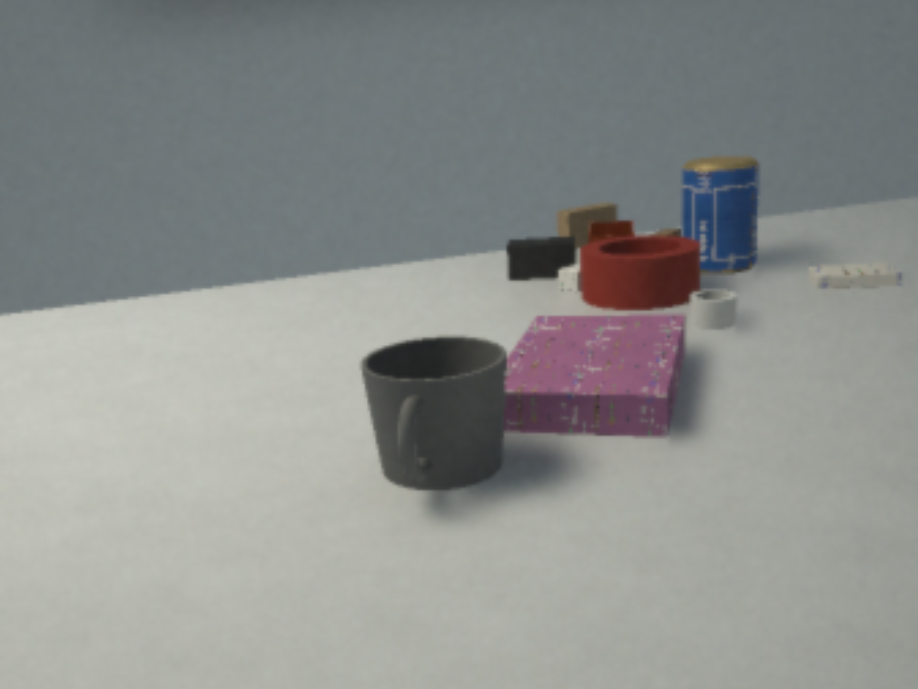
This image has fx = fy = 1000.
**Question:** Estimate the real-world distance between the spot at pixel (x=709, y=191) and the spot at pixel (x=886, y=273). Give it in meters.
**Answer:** Approximately 0.182 metres

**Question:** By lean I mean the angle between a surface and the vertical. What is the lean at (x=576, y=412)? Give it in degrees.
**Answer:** Approximately 0 deg

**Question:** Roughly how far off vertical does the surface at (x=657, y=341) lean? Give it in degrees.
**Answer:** Approximately 90 deg

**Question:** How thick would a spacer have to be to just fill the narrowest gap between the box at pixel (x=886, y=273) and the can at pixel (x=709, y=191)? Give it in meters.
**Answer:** Approximately 0.065 metres

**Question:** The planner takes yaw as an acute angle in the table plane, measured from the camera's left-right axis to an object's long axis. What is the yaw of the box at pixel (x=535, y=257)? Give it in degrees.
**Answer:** Approximately 6 deg

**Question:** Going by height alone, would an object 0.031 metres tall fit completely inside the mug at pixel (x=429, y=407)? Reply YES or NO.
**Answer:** YES

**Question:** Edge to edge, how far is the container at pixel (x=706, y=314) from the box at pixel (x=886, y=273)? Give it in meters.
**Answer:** Approximately 0.127 metres

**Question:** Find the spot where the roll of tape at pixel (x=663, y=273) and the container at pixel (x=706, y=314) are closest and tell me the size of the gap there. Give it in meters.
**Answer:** Approximately 0.048 metres

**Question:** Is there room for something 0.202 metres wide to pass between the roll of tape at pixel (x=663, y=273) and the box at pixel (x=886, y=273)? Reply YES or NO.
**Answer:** NO

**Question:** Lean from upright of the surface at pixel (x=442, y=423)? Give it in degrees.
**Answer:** Approximately 5 deg

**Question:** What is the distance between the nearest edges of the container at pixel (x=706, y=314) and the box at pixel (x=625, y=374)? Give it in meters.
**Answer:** Approximately 0.058 metres

